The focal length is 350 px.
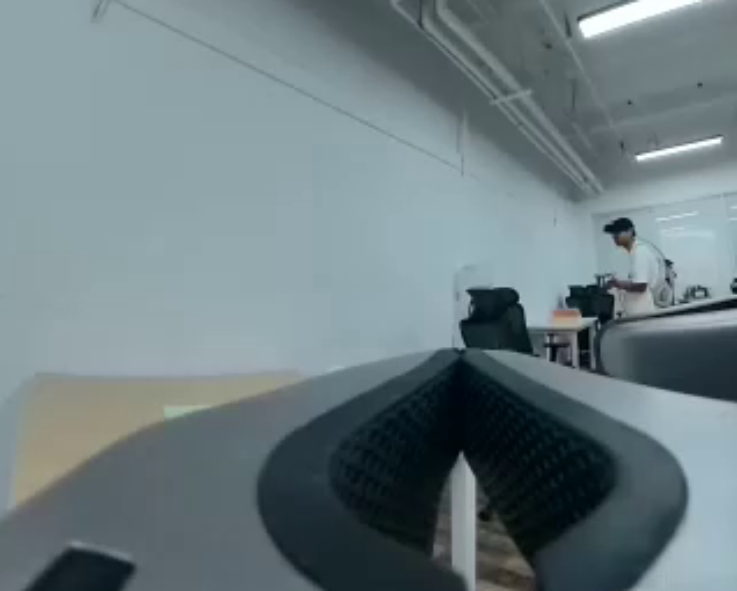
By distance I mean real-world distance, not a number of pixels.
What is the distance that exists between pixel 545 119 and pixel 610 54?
1.40 meters

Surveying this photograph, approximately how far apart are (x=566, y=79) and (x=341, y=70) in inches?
129.70

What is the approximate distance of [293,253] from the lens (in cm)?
177.1

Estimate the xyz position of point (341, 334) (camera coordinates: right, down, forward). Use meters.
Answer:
(-0.144, 0.213, 1.997)

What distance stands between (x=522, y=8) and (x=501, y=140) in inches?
56.56

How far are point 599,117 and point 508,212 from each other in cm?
263.6

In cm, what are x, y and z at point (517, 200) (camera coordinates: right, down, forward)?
(164.9, -100.5, 355.5)

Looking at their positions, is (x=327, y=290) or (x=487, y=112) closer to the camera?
(x=327, y=290)

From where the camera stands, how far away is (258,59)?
1.51 meters

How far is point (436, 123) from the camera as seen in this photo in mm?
2532

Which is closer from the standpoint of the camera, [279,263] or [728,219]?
[279,263]

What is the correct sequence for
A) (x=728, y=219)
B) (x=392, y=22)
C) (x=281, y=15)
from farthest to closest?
(x=728, y=219), (x=392, y=22), (x=281, y=15)

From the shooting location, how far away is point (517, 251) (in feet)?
11.48

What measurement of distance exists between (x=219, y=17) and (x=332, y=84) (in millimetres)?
740

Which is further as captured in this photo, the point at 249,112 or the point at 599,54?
the point at 599,54

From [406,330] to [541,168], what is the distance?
3.34m

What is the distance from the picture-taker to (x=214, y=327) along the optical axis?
153.4 cm

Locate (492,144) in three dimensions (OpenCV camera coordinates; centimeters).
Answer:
(124.2, -150.7, 317.7)

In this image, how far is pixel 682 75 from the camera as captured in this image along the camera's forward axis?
2684mm

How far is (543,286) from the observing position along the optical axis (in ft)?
13.16

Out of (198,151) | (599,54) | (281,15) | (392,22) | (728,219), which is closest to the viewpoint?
(198,151)

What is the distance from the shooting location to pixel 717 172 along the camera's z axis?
3523 mm

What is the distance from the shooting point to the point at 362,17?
1.94 meters
